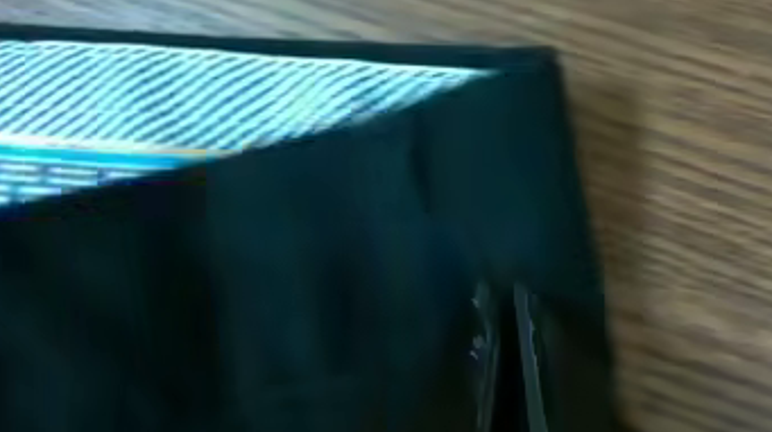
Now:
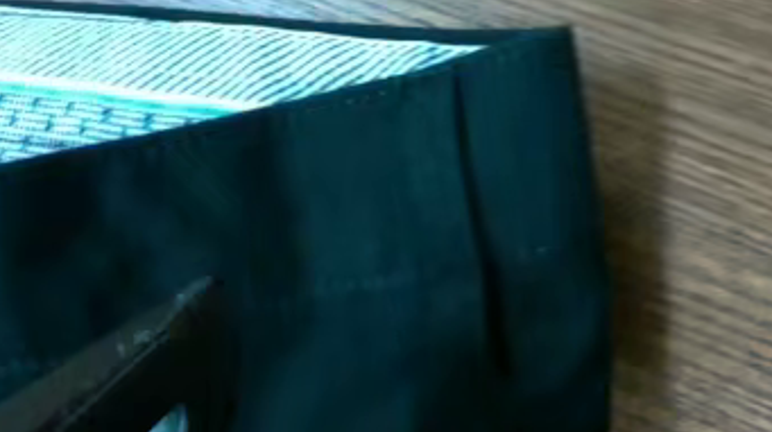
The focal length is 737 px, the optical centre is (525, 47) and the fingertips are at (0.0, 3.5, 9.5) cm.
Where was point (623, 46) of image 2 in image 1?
[597, 56]
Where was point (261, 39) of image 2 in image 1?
[141, 61]
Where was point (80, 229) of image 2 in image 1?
out of view
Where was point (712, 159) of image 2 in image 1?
[710, 191]
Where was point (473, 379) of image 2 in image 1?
out of view
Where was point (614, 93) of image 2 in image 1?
[590, 115]
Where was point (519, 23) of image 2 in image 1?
[469, 33]
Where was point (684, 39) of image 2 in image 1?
[670, 46]
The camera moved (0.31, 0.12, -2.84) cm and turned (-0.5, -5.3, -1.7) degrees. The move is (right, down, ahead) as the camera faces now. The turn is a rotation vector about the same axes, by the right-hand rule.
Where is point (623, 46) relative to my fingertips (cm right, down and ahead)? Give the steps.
Match in image 1: (597, 56)
Lens distortion: small
With the camera's turn undone = (597, 56) rotated by (0.5, 5.3, 1.7) degrees = (666, 53)
Shift in x = 666 - 623 = 43 px
Pixels from centre = 666 - 525 = 141 px
Depth = (focal length × move right - pixels from centre × move ahead) / shift = (737 × 0.31 - 141 × (-2.84)) / 43 = (228.47 - (-400.44)) / 43 = 628.91 / 43 = 14.6 cm
Right of the camera = (x - centre x) × depth / focal length = (623 - 525) × 14.6 / 737 = 1.9 cm
Down from the camera = (y - centre y) × depth / focal length = (46 - 47) × 14.6 / 737 = 0.0 cm
Offset = (right, down, depth) - fingertips = (1.9, 0.0, 14.6) - (0.0, 3.5, 9.5) = (1.9, -3.5, 5.1) cm
Between the fingers? no
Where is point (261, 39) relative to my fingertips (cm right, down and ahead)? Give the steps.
Match in image 1: (141, 61)
Lens distortion: small
With the camera's turn undone = (141, 61) rotated by (0.5, 5.3, 1.7) degrees = (224, 44)
Shift in x = 224 - 261 = -37 px
Pixels from centre = 224 - 525 = -301 px
Depth = (focal length × move right - pixels from centre × move ahead) / shift = (737 × 0.31 - (-301) × (-2.84)) / (-37) = (228.47 - 854.84) / (-37) = -626.37 / (-37) = 16.9 cm
Right of the camera = (x - centre x) × depth / focal length = (261 - 525) × 16.9 / 737 = -6.1 cm
Down from the camera = (y - centre y) × depth / focal length = (39 - 47) × 16.9 / 737 = -0.2 cm
Offset = (right, down, depth) - fingertips = (-6.1, -0.2, 16.9) - (0.0, 3.5, 9.5) = (-6.1, -3.7, 7.4) cm
Between the fingers? no
